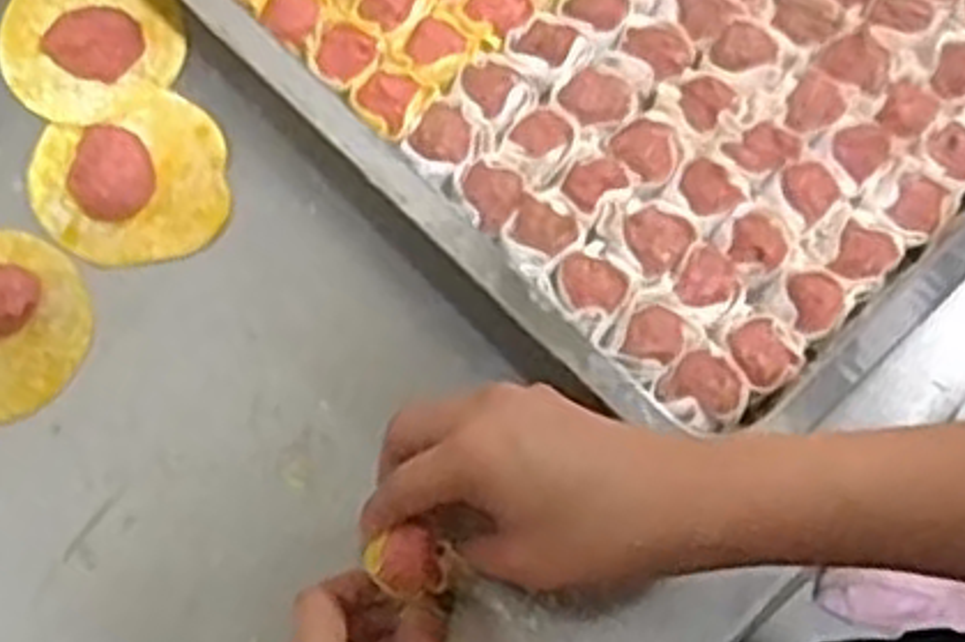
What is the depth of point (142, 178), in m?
0.555
